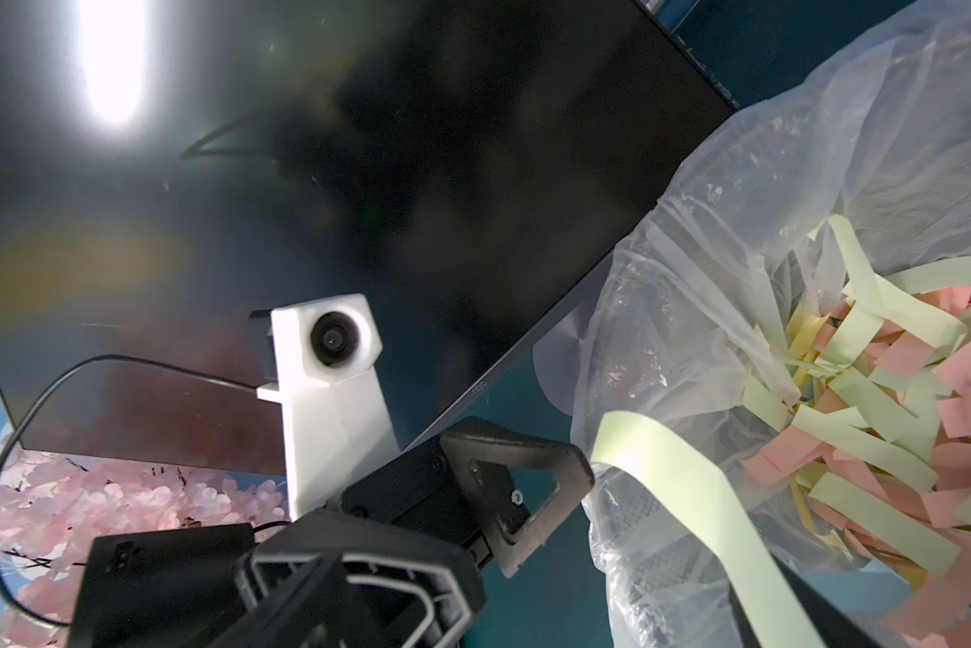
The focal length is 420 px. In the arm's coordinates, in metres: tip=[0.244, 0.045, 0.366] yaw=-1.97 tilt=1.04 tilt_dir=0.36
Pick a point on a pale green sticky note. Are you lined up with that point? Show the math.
Pale green sticky note: at (915, 540)
Going straight down, the gripper lands at: (852, 499)
Error right in the picture ≈ 0.027 m
Error up in the picture ≈ -0.019 m
Picture right, in the arm's axes = (cos(yaw), sin(yaw)) = (cos(-1.97), sin(-1.97)) = (-0.389, -0.921)
Picture up, in the arm's axes = (-sin(yaw), cos(yaw)) = (0.921, -0.389)
Move = error right × picture right + error up × picture up = 0.027 × (-0.389, -0.921) + (-0.019) × (0.921, -0.389) = (-0.028, -0.017) m
Target = tip + move = (0.244, 0.045) + (-0.028, -0.017) = (0.216, 0.028) m
Length of the move = √((-0.028)² + (-0.017)²) = 0.033 m
Lined up (within 0.02 m)? 0.033 ≥ 0.02, so no
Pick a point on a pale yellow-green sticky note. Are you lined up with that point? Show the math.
Pale yellow-green sticky note: at (726, 538)
Going straight down, the gripper lands at: (852, 499)
Error right in the picture ≈ 0.034 m (as if seen from straight overhead; perspective puts the point's pixel left of the landing spot)
Error up in the picture ≈ 0.011 m (as if seen from straight overhead; perspective puts the point's pixel below the landing spot)
Picture right, in the arm's axes = (cos(yaw), sin(yaw)) = (cos(-1.97), sin(-1.97)) = (-0.389, -0.921)
Picture up, in the arm's axes = (-sin(yaw), cos(yaw)) = (0.921, -0.389)
Move = error right × picture right + error up × picture up = 0.034 × (-0.389, -0.921) + 0.011 × (0.921, -0.389) = (-0.003, -0.036) m
Target = tip + move = (0.244, 0.045) + (-0.003, -0.036) = (0.241, 0.009) m
Length of the move = √((-0.003)² + (-0.036)²) = 0.036 m
Lined up (within 0.02 m)? 0.036 ≥ 0.02, so no
